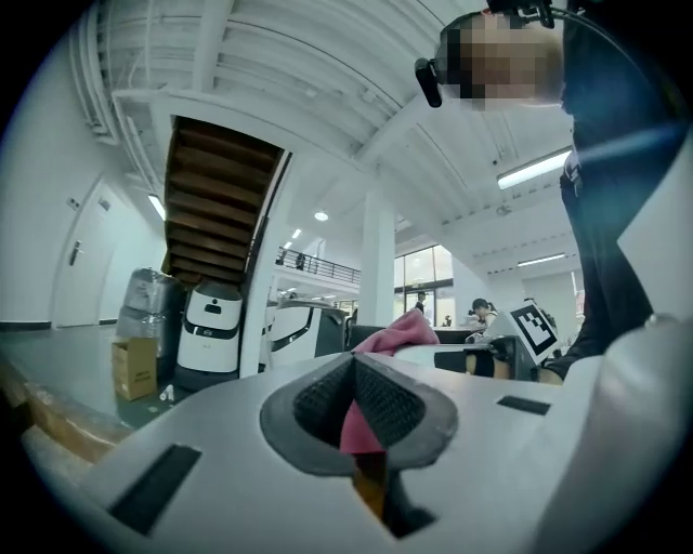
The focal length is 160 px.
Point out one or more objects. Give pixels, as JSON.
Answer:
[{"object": "cloth", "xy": [401, 330]}]

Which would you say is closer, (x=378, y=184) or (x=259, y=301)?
(x=259, y=301)

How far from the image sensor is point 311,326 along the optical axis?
4.711ft

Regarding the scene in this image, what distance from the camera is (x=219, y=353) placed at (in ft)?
4.042

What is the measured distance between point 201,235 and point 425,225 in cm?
327.6

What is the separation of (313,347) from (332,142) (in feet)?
6.488

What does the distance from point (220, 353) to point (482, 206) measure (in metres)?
3.824

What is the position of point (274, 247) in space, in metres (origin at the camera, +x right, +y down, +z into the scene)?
(-0.558, -0.193, 1.131)

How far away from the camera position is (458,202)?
81.88 inches

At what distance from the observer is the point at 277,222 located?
46.18 inches

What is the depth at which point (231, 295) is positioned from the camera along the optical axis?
1.460 meters

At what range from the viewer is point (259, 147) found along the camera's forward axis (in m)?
1.345

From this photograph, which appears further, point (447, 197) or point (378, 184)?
point (447, 197)

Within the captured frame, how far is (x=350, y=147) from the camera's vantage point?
147.1cm

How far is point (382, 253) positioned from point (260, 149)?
168.2 cm

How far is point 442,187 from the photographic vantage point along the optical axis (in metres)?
1.878

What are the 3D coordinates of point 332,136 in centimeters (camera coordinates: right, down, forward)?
(-17.4, -136.5, 134.6)

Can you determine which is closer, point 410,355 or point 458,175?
point 410,355
